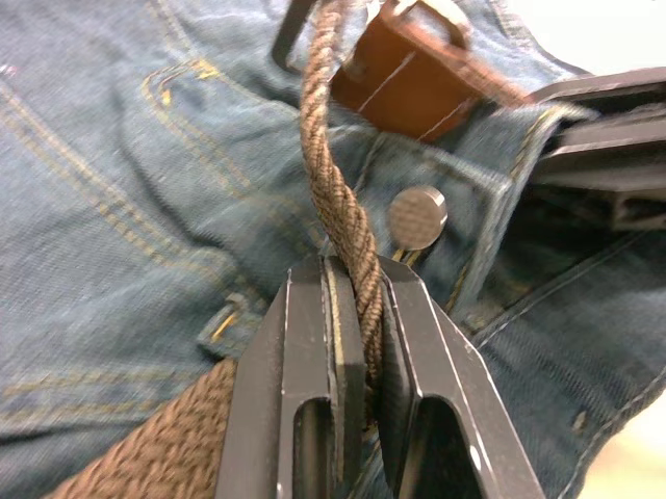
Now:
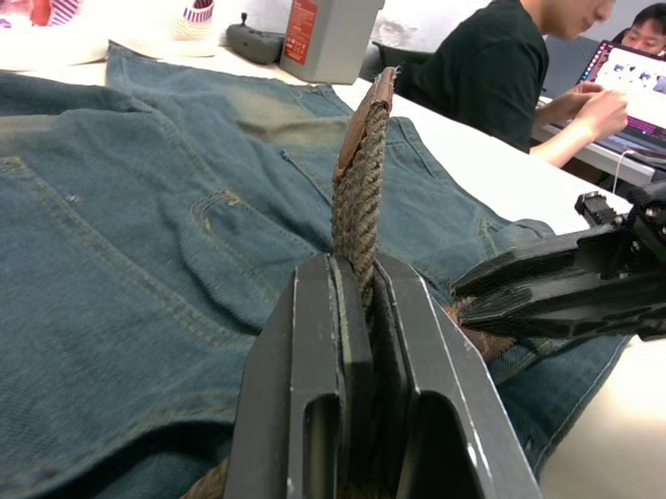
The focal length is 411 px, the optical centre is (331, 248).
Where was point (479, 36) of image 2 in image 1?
out of view
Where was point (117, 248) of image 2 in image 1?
[53, 133]
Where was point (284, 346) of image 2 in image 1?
on the gripper
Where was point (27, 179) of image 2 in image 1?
out of view
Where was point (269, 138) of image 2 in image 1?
out of view
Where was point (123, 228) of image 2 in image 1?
[66, 105]
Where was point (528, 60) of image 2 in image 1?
out of view
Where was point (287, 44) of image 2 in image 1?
out of view
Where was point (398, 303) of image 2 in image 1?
on the gripper
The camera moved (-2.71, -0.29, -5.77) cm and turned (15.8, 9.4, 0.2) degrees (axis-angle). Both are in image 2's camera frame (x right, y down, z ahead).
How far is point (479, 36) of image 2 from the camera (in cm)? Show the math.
In image 1: out of view, so can't triangulate
Depth ≈ 86.1 cm
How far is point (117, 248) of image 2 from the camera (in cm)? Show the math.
In image 1: (53, 133)
Lens distortion: small
With the camera's turn undone = (53, 133) rotated by (-15.8, -9.4, -0.2) degrees = (-44, 243)
Shift in x = -44 − 117 = -161 px
Pixels from centre = -44 − 331 = -375 px
Depth = (focal length × move right − pixels from centre × move ahead) / shift = (411 × (-2.71) − (-375) × (-5.77)) / (-161) = (-1113.81 − 2163.75) / (-161) = -3277.56 / (-161) = 20.4 cm
